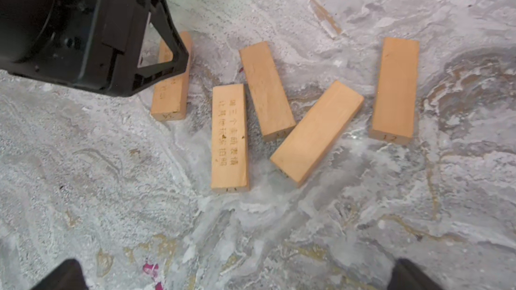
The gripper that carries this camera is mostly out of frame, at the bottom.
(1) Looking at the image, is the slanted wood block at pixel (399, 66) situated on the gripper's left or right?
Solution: Right.
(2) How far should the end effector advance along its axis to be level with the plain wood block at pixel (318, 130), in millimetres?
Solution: 123 mm.
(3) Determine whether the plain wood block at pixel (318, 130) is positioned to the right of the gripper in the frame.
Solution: Yes.
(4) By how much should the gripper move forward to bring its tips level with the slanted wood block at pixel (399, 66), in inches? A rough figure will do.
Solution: 6 in.
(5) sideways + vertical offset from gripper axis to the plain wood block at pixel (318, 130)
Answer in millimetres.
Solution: Right 57 mm, then down 27 mm.
